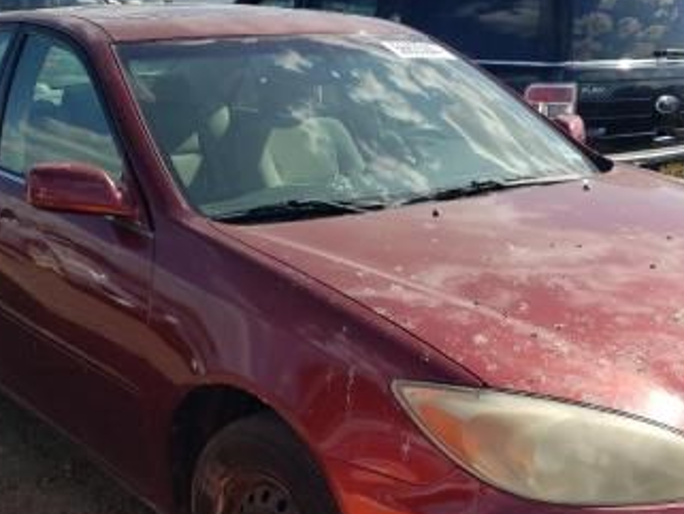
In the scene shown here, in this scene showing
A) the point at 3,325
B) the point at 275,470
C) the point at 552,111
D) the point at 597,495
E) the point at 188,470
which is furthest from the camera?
the point at 552,111

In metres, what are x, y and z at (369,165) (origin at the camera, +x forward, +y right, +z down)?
(3.32, 0.08, -0.28)

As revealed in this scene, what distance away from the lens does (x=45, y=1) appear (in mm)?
13425

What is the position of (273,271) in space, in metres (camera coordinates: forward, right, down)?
(2.60, -0.16, 0.04)

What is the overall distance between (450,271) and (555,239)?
0.43 meters

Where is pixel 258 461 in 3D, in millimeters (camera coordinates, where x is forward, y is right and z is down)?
(2508, -192, 472)

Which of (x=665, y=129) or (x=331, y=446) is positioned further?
(x=665, y=129)

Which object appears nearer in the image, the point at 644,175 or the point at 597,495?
the point at 597,495

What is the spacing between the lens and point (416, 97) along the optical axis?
12.1 ft

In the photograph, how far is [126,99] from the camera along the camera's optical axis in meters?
3.21

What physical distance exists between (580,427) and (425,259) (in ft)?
2.37

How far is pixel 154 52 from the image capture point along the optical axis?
11.2ft

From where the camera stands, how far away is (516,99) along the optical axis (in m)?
4.07

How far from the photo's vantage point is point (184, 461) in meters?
2.93

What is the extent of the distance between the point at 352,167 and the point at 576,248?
2.50ft

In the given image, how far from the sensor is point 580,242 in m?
2.92

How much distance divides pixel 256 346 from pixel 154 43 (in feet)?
4.35

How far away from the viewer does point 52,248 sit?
10.9 ft

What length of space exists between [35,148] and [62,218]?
15.8 inches

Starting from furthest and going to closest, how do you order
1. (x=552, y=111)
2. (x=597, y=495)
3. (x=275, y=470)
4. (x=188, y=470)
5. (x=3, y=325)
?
(x=552, y=111), (x=3, y=325), (x=188, y=470), (x=275, y=470), (x=597, y=495)

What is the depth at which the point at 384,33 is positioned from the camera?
4020 mm

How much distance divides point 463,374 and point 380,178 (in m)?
1.19

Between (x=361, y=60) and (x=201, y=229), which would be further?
(x=361, y=60)
